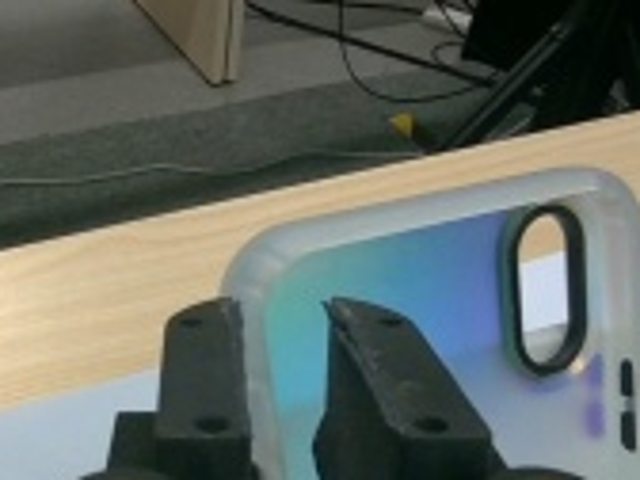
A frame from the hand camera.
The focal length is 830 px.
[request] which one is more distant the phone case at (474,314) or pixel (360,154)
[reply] pixel (360,154)
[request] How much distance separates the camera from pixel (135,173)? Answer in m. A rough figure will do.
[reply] 1.50
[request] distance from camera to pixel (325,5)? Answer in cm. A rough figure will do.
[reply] 206
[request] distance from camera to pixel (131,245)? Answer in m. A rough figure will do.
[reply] 0.34
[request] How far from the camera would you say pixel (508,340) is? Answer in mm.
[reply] 135
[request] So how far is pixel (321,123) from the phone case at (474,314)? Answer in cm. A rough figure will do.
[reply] 159
